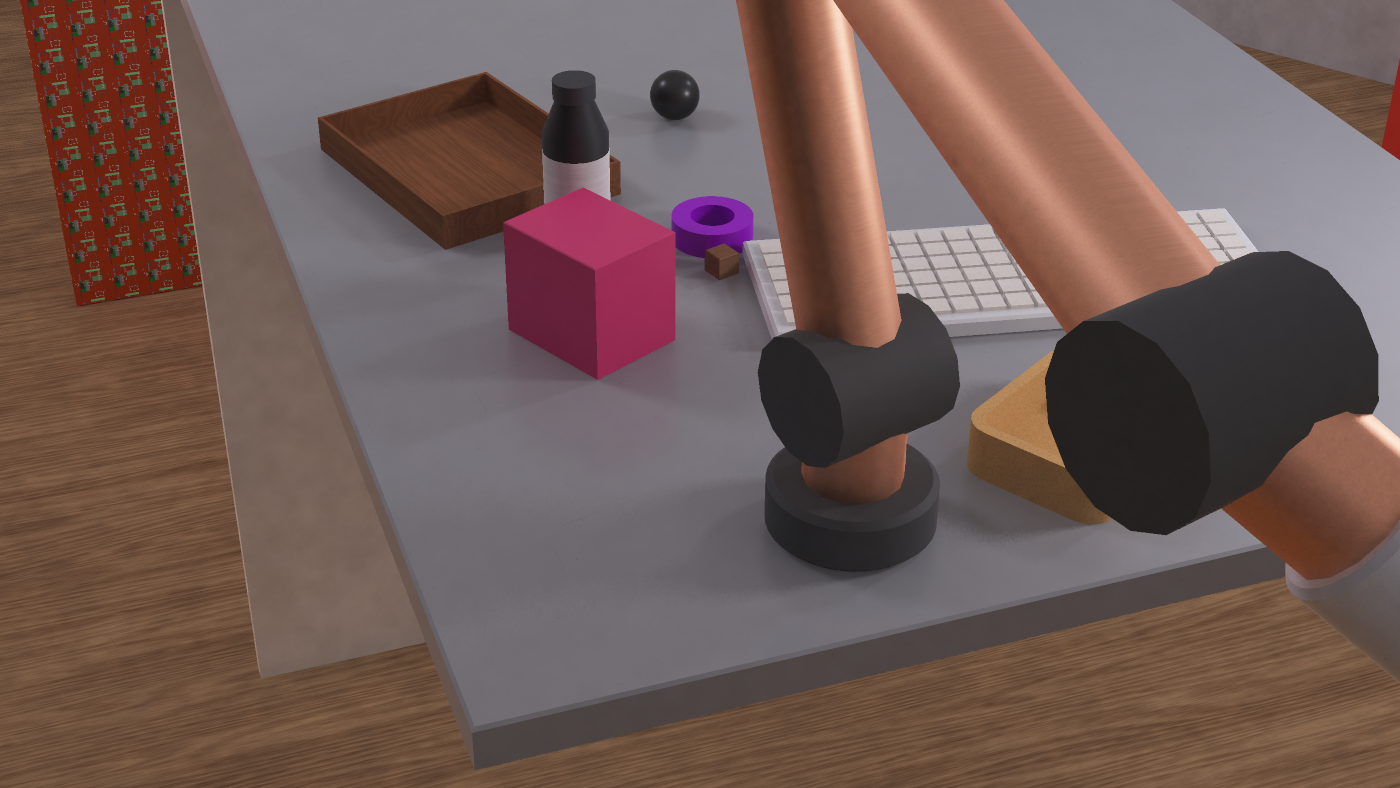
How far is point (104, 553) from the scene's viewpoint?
2682 millimetres

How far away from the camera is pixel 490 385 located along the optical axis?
4.326ft

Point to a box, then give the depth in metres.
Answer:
(590, 282), 1.287 metres

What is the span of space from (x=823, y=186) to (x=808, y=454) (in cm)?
15.2

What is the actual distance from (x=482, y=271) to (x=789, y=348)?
0.390m

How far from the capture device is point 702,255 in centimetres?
145.9

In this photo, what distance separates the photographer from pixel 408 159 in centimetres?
158.1

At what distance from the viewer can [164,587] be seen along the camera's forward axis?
8.606 feet

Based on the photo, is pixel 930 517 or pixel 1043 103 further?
pixel 930 517

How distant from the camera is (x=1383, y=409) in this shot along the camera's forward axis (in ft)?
4.269

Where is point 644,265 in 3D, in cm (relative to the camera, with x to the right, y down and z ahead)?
(-3.5, -8.2, 131.2)

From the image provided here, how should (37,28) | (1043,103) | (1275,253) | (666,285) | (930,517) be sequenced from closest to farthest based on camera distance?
(1275,253) < (1043,103) < (930,517) < (666,285) < (37,28)

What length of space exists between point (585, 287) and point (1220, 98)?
0.662m

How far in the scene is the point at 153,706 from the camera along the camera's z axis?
2.434 metres

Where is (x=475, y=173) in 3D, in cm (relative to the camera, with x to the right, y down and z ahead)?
(-17.1, -16.8, 156.2)

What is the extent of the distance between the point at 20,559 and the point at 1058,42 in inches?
62.07

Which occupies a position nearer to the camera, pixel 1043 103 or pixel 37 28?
pixel 1043 103

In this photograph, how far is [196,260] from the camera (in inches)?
127.30

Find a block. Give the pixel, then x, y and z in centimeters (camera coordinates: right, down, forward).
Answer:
(721,261), at (1.5, -9.2, 142.5)
